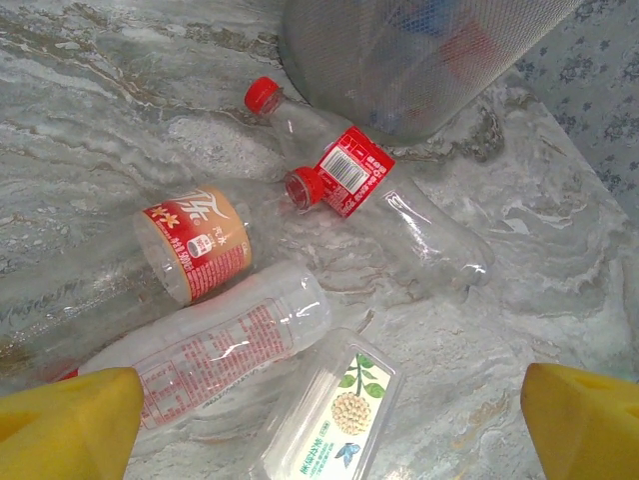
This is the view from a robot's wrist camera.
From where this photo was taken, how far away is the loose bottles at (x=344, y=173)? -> 11.6 in
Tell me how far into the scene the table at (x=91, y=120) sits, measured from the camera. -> 11.3 in
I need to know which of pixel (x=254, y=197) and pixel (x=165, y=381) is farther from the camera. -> pixel (x=254, y=197)
